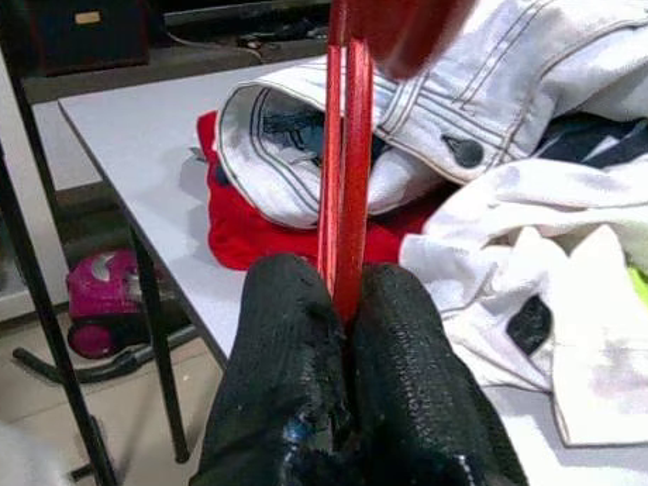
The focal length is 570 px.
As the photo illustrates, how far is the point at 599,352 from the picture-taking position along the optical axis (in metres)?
0.267

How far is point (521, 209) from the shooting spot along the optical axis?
320 mm

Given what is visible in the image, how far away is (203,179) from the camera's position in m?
0.496

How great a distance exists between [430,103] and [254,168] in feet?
0.385

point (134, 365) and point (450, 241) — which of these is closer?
point (450, 241)

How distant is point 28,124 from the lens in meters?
1.139

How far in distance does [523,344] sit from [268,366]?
0.245 meters

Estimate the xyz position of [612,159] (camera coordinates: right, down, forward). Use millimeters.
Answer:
(162, -47, 331)

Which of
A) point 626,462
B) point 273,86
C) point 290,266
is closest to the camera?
point 290,266

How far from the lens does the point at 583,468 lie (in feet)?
0.815

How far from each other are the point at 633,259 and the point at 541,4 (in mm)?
155

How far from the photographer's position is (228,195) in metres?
0.376

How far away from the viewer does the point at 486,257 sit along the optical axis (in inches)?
11.93

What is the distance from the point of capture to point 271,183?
1.192 ft

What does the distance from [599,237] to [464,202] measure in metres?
0.073

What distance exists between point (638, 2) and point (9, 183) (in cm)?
66.1

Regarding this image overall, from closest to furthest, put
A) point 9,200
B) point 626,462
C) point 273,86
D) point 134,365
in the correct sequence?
point 626,462 → point 273,86 → point 9,200 → point 134,365

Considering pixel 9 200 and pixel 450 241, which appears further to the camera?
pixel 9 200

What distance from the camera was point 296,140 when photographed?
0.388 metres

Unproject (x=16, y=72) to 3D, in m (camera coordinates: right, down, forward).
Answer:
(-0.615, -0.341, 1.105)

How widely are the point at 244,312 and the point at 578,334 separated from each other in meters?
0.235

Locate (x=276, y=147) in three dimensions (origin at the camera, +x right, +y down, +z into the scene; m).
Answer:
(-0.033, -0.065, 0.385)
